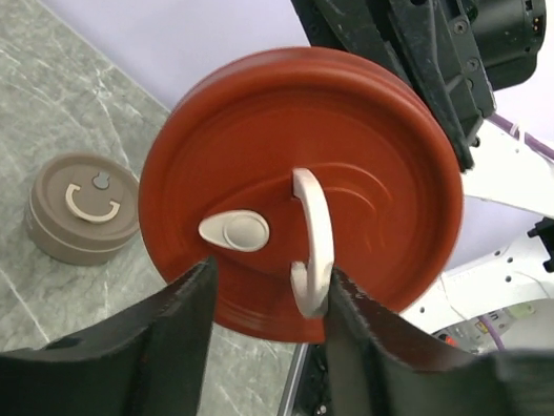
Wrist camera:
Between pixel <138, 278> and pixel <551, 231>, the one lying at greater depth is pixel <138, 278>.
Depth comparison of pixel <37, 152> and pixel <448, 162>: the farther is pixel <37, 152>.
Pixel <81, 53> sits 67 centimetres from the camera.
The Euclidean distance from pixel <81, 53> to pixel <37, 152> measures 24 centimetres.
